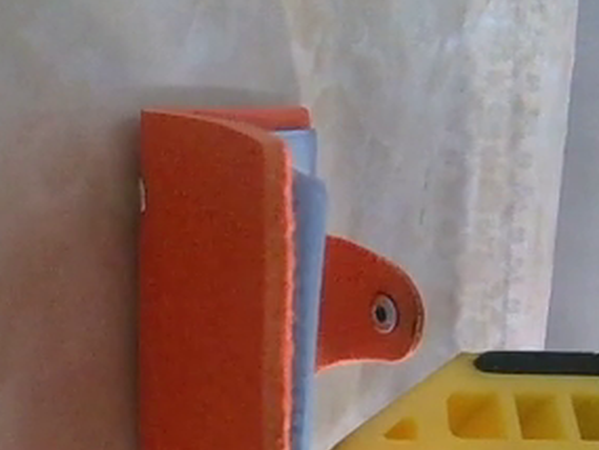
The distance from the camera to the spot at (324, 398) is 23.7 cm.
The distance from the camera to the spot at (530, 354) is 16.4 cm.
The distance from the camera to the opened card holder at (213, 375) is 11.5 cm.
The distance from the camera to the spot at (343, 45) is 23.0 cm.
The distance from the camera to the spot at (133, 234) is 15.0 cm.
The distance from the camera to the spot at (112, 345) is 14.6 cm.
